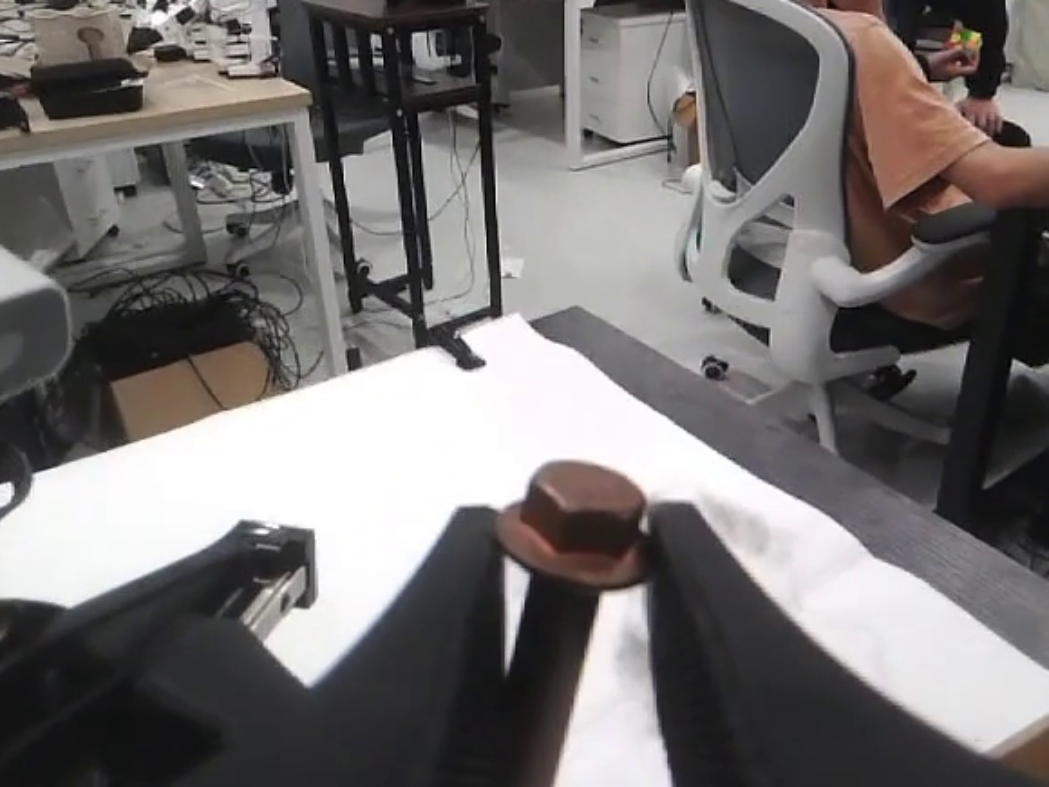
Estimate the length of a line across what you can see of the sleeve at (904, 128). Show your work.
Real size ≈ 19.4 cm
Endpoints: (854, 61), (938, 174)
Size in the image = √((938 − 854)² + (174 − 61)²) = 141 px
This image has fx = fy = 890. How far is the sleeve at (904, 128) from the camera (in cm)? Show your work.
Distance = focal length × real size ÷ size in the image = 890 × 19.4 ÷ 141 = 122.5 cm
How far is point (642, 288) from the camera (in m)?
2.645
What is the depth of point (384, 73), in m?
2.062
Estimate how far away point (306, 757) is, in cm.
6.5
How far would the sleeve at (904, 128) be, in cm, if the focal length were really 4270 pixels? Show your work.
Distance = focal length × real size ÷ size in the image = 4270 × 19.4 ÷ 141 = 587.5 cm
